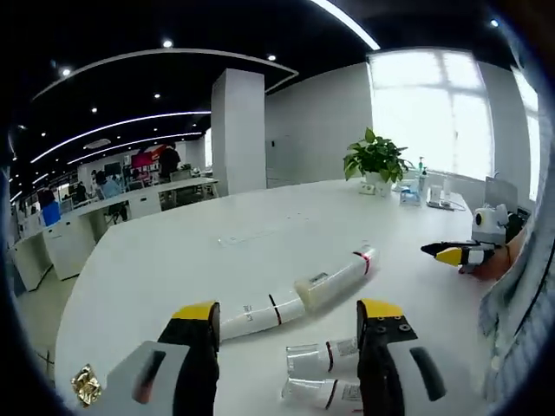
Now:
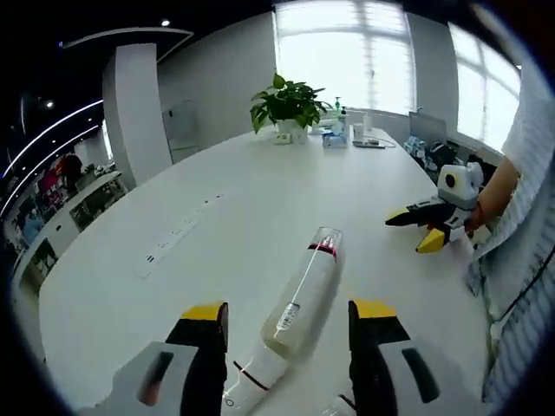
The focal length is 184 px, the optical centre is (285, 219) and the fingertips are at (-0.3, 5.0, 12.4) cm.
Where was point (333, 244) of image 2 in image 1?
[370, 255]
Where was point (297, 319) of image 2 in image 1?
[322, 288]
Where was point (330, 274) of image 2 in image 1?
[357, 277]
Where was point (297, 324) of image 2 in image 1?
[319, 293]
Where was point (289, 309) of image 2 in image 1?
[320, 275]
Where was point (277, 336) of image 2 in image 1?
[305, 285]
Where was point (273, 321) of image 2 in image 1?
[306, 277]
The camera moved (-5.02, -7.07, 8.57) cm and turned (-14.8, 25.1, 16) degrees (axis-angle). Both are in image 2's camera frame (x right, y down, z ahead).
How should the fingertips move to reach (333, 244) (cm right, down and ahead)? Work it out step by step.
Match in image 1: (370, 255)
Lens distortion: too large to triangulate
Depth by eye: about 22.9 cm
Right of the camera: about 6.2 cm
Down from the camera: about 3.3 cm
From the fingertips = (right, down, depth) - fingertips = (6.2, 3.3, 22.9) - (-0.3, 5.0, 12.4) = (6.5, -1.7, 10.5) cm
Between the fingers? no
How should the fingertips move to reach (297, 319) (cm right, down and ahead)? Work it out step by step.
Match in image 1: (322, 288)
Lens distortion: too large to triangulate
Depth by eye: about 15.0 cm
Right of the camera: about 1.2 cm
Down from the camera: about 9.2 cm
From the fingertips = (right, down, depth) - fingertips = (1.2, 9.2, 15.0) - (-0.3, 5.0, 12.4) = (1.5, 4.2, 2.6) cm
Between the fingers? no
